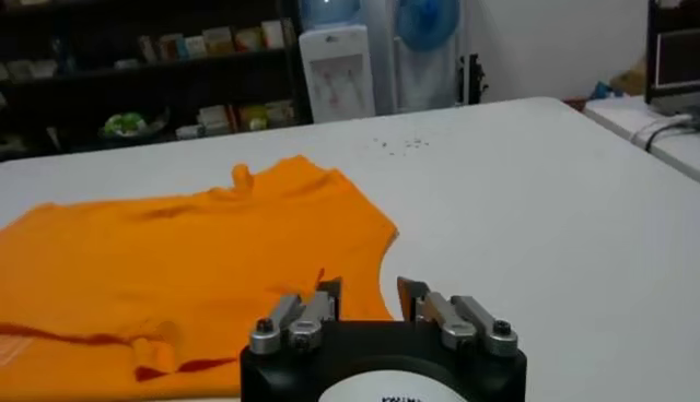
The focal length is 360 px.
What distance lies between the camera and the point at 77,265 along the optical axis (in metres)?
0.409

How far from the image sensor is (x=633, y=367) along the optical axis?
23.0 cm

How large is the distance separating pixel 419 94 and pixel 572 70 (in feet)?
2.706

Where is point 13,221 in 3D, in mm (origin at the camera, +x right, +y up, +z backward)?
(-514, -28, -537)

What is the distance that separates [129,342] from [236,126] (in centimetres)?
184.4

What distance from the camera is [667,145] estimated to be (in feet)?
1.511

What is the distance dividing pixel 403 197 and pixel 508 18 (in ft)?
5.889

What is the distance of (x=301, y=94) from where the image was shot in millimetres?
1926

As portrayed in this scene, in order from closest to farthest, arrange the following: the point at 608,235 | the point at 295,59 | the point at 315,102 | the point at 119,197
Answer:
the point at 608,235, the point at 119,197, the point at 315,102, the point at 295,59

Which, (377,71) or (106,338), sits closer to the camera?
(106,338)

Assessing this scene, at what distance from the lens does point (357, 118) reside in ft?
5.716

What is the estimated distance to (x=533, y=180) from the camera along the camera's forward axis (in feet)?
1.454

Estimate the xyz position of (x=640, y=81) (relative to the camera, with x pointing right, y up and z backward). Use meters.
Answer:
(1.376, 0.582, -1.705)

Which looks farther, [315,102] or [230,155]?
[315,102]

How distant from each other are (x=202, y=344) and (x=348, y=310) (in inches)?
4.68

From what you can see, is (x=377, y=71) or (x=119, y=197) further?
(x=377, y=71)

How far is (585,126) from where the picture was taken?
559 millimetres

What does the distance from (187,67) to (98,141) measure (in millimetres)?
655

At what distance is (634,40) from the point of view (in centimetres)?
182.8

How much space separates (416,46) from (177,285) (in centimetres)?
153.9

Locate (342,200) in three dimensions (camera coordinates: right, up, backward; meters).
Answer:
(-0.014, 0.003, -0.458)

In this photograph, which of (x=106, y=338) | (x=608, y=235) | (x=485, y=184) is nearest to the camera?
(x=106, y=338)

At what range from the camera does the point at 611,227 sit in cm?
34.9
